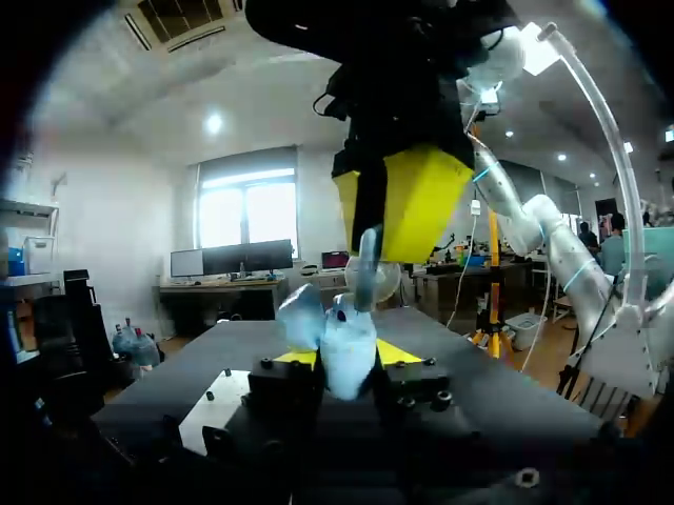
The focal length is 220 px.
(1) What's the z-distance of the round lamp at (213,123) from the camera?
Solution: Around 6.2 ft
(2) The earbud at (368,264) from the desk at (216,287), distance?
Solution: Around 7.6 ft
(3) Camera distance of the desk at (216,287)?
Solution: Around 6.4 ft
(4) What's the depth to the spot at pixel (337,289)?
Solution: Around 7.7 ft
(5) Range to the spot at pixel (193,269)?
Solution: Around 7.5 ft
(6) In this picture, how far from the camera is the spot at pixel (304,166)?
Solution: Around 9.1 ft
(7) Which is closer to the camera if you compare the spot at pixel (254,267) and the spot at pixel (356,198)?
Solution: The spot at pixel (356,198)
